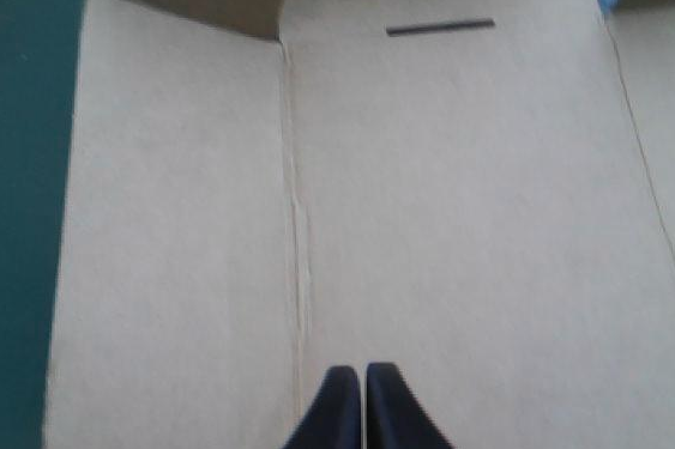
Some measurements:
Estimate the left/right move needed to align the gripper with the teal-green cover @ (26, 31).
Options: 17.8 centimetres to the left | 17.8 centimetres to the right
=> 17.8 centimetres to the left
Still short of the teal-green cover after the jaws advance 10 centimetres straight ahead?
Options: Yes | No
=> Yes
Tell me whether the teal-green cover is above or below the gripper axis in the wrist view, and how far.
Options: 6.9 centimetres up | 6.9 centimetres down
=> 6.9 centimetres up
